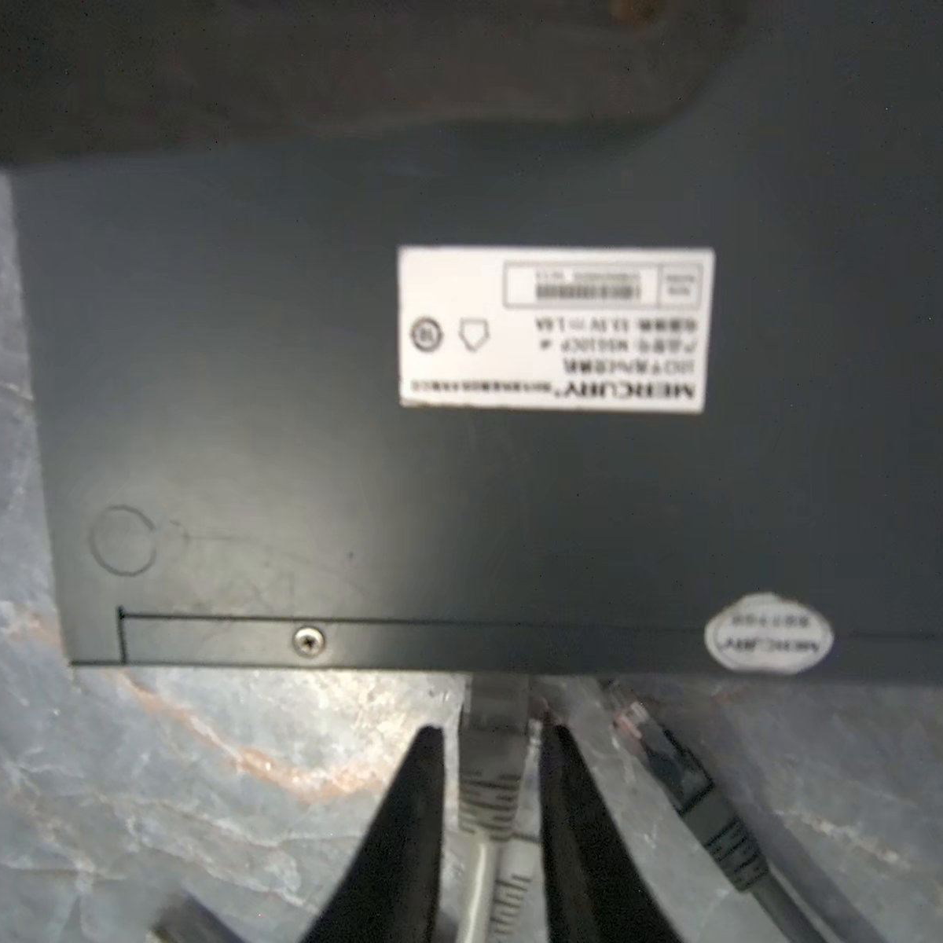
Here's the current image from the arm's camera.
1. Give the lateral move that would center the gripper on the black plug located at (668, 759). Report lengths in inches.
right by 1.5
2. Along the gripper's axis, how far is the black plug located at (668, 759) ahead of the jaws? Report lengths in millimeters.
12
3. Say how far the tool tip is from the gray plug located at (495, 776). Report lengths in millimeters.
5
